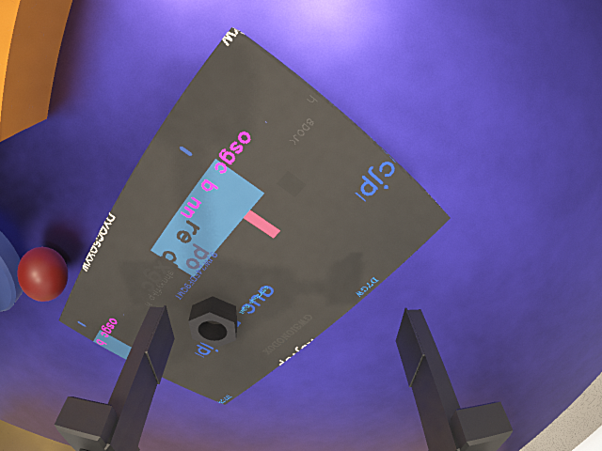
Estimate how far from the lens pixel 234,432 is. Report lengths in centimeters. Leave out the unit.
35.2
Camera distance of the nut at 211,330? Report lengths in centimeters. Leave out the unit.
19.5
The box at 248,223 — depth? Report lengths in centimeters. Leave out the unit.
16.8
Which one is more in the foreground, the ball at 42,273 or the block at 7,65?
block
